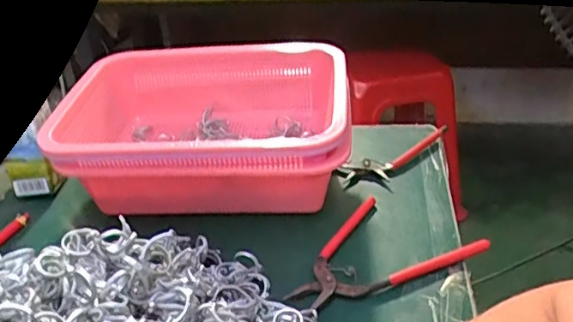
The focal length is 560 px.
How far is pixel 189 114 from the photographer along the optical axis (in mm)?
623

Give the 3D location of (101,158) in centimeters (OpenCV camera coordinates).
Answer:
(-15.6, -0.2, 47.3)

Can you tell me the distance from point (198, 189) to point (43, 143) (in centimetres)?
13.5

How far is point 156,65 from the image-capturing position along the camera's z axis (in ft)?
1.987

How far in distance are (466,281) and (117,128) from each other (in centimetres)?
37.0

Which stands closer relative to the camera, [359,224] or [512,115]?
[359,224]

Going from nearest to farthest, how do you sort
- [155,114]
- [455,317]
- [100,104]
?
[455,317] → [100,104] → [155,114]

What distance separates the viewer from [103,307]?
0.320 meters

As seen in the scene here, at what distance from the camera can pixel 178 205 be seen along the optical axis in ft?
1.681

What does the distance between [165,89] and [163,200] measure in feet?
0.513

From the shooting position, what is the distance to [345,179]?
570mm

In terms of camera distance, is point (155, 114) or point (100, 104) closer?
point (100, 104)

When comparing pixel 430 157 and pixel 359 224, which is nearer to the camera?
pixel 359 224

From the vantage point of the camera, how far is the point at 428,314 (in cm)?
40.0

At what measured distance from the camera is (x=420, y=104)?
153.0 cm

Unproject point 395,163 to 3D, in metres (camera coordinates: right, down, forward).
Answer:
(0.108, 0.002, 0.562)

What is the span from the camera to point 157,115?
0.620 m

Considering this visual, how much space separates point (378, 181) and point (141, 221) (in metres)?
0.229

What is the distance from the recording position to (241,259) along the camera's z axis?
0.442m

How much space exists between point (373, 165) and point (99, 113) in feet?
0.905

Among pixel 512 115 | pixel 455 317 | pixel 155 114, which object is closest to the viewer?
pixel 455 317

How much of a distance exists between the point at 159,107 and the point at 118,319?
13.04 inches

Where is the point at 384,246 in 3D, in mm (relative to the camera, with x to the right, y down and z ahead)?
(82, 71, 470)
